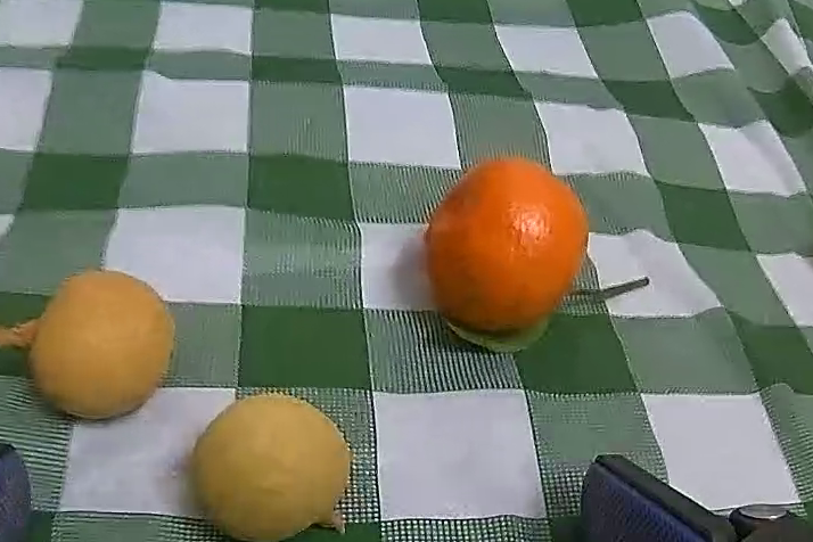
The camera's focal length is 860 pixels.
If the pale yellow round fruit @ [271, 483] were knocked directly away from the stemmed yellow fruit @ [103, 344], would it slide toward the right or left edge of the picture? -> right
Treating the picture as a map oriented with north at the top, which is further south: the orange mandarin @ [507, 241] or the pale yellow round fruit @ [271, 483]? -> the pale yellow round fruit
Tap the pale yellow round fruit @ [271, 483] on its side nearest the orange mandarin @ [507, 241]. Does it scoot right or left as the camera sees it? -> left
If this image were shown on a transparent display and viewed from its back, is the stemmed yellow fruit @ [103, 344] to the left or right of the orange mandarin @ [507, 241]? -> right
